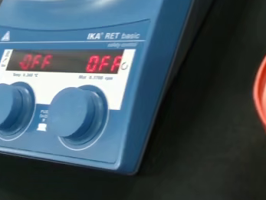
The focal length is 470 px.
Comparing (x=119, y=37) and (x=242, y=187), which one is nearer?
(x=242, y=187)

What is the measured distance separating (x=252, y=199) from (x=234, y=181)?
16 millimetres

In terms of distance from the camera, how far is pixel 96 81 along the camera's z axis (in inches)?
11.62

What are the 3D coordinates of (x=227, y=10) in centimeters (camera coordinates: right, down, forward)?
(7.2, -6.9, 35.7)

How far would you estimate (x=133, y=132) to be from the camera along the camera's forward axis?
27.3 centimetres

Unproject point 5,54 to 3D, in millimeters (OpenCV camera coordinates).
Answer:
(-92, -33, 355)

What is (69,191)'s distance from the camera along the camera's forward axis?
0.307 metres

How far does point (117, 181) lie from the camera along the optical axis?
293 millimetres

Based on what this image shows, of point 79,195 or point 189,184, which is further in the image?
point 79,195

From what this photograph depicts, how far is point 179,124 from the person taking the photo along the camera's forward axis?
0.301 meters

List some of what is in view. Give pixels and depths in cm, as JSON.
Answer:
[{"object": "blue hotplate stirrer", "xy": [83, 56], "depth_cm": 31.0}]

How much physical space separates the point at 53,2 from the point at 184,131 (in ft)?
0.456

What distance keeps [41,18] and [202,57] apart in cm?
12.0

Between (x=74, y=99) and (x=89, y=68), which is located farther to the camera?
(x=89, y=68)

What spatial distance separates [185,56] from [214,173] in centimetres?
10.4

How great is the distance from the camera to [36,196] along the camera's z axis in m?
0.318

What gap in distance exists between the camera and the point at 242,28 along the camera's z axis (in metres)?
0.335

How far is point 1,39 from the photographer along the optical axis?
366 mm
